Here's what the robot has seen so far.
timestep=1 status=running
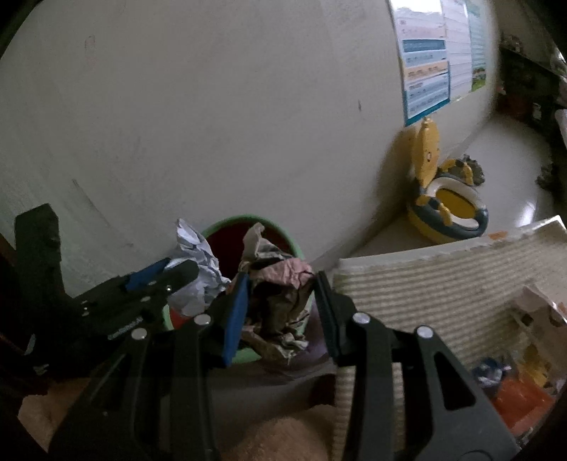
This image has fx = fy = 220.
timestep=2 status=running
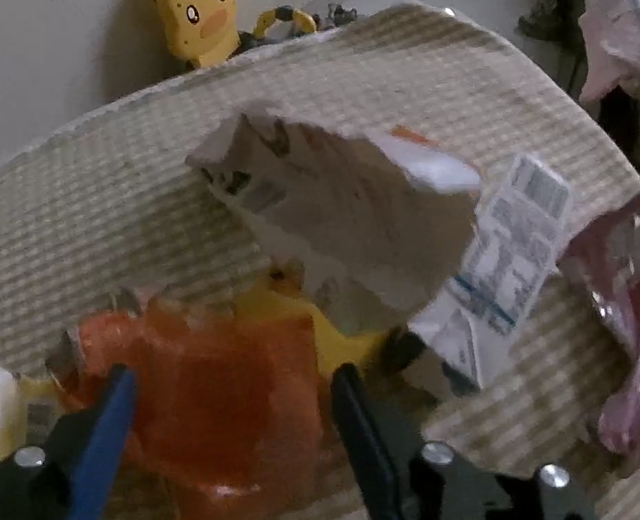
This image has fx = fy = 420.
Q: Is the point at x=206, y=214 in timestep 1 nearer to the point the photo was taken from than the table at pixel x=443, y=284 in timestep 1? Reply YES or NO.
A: NO
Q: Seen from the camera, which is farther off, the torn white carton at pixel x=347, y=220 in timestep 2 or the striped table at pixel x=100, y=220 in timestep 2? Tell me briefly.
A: My answer is the striped table.
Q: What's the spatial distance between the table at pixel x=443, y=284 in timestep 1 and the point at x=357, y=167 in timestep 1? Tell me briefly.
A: 41.1 cm
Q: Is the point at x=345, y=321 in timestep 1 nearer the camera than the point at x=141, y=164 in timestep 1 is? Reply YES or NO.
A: YES
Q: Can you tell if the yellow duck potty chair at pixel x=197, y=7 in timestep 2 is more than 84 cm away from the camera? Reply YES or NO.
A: NO
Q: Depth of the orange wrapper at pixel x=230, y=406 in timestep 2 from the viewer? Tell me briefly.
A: Approximately 13.5 cm.
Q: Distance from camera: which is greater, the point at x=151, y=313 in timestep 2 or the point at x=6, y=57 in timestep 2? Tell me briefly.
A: The point at x=6, y=57 in timestep 2 is farther.
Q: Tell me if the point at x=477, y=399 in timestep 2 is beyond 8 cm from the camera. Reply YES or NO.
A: YES
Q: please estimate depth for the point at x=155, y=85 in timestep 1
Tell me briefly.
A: Maybe 24.2 cm.
